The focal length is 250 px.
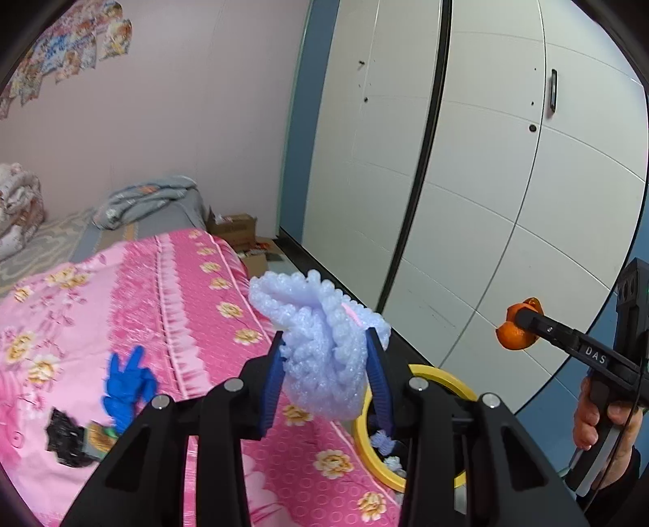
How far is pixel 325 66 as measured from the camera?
40.98 inches

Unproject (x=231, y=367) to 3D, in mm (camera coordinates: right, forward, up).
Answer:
(-146, 356, -144)

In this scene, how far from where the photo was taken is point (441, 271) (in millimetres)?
812

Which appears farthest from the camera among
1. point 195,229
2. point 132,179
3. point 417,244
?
point 132,179

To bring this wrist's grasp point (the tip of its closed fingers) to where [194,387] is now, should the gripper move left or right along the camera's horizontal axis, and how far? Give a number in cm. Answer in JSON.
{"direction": "left", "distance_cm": 19.4}

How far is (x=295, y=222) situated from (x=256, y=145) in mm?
614

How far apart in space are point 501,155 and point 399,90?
489 mm

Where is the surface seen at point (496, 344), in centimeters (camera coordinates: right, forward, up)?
(56.1, 65.0, -22.5)

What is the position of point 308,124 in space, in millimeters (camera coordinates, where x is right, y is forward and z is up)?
(-96, 1304, 912)

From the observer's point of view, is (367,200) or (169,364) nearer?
(169,364)

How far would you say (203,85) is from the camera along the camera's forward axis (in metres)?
1.06

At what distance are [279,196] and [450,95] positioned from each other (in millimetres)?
1416

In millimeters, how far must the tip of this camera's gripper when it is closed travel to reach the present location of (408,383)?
63

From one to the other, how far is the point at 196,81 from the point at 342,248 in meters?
1.39

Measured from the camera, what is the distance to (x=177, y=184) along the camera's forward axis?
114.7cm

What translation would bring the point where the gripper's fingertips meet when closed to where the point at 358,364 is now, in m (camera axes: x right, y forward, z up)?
(0.015, -0.026, -0.005)

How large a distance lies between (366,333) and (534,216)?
70.1cm

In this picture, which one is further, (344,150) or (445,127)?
(344,150)

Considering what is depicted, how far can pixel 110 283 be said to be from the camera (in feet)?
1.47

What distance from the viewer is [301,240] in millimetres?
1644

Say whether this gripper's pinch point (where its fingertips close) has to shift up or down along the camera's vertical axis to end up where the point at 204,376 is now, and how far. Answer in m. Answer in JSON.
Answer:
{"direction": "down", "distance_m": 0.120}

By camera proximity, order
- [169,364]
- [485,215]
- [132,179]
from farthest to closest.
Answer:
[132,179] > [485,215] > [169,364]

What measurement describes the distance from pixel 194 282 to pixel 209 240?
25.1cm

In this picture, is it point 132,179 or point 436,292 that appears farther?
point 132,179

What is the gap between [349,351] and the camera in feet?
0.34

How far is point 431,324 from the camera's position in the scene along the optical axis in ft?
2.89

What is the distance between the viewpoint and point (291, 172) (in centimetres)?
158.9
